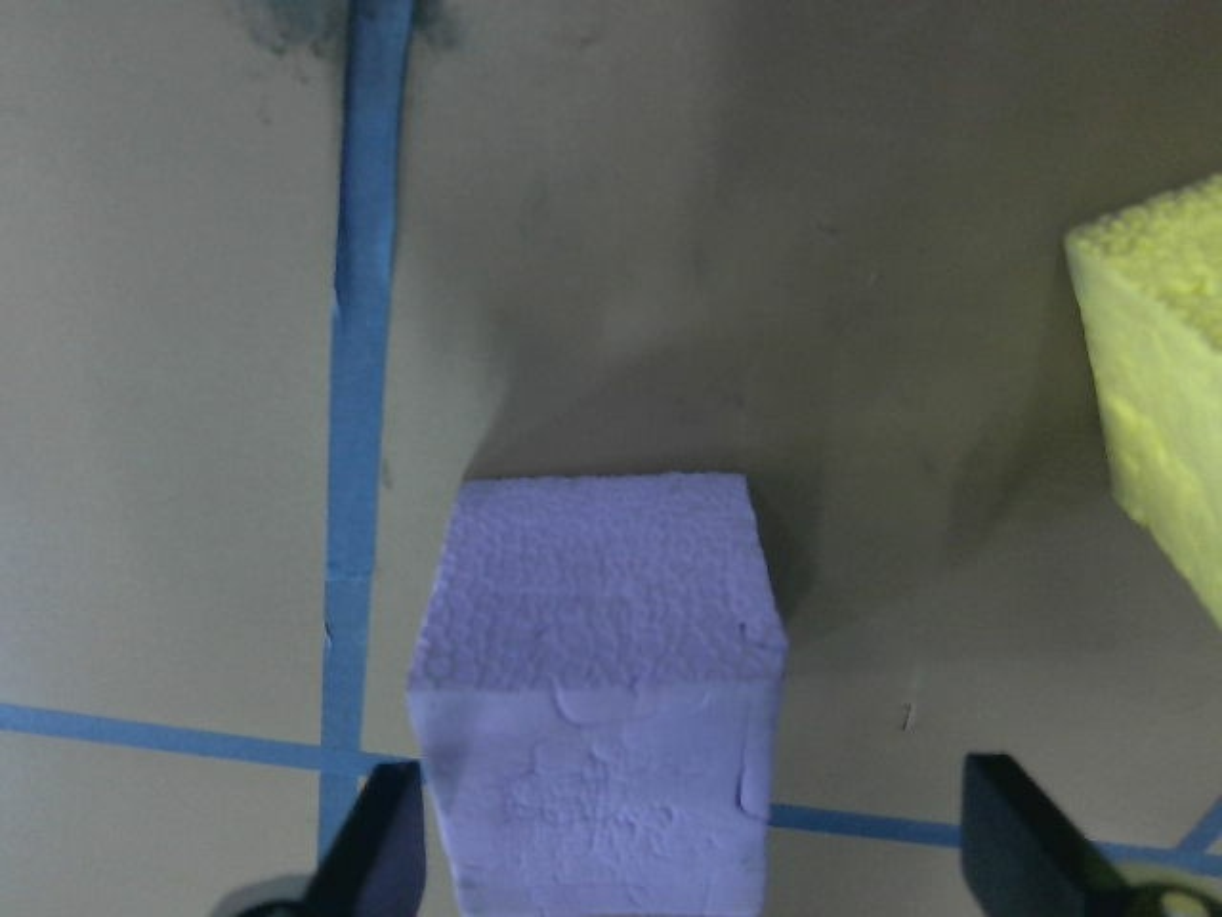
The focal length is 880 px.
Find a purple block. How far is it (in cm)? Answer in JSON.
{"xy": [594, 671], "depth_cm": 13.4}
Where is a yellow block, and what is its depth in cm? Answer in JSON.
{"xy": [1154, 404], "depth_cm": 14.4}
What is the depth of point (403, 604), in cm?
20.0
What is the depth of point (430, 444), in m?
0.18
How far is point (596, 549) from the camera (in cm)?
16.0
